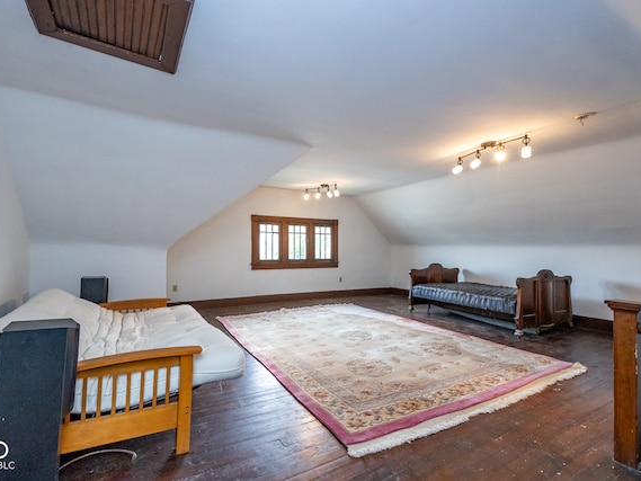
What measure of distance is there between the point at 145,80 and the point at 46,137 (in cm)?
123

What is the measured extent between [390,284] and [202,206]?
527 cm

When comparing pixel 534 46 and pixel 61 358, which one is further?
pixel 534 46

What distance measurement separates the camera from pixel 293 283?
258 inches

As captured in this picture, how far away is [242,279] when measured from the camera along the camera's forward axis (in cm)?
597

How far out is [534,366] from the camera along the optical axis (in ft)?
9.76

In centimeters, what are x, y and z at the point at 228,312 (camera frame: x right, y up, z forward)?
(-155, -121, 523)

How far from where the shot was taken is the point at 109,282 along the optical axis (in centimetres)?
410

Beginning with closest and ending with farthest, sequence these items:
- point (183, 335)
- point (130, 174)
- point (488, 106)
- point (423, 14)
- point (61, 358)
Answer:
1. point (61, 358)
2. point (423, 14)
3. point (183, 335)
4. point (488, 106)
5. point (130, 174)

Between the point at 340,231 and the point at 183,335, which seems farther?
the point at 340,231

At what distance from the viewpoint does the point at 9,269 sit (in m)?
2.76

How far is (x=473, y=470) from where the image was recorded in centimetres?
162

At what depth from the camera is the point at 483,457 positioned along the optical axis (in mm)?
1714

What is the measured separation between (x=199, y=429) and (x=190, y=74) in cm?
225

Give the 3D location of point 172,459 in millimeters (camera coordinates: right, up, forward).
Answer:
(-779, -1149, 1635)

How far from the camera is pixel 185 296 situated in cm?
544

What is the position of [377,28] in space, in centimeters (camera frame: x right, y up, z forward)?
(29, 109, 165)

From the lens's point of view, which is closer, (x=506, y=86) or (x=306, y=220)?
(x=506, y=86)

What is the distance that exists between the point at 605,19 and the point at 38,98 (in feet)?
11.7

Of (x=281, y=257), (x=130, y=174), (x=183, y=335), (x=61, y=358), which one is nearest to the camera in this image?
(x=61, y=358)

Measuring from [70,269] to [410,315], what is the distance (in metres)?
4.86

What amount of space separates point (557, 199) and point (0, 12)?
5.45 m

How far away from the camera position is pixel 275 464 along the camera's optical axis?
5.28 feet
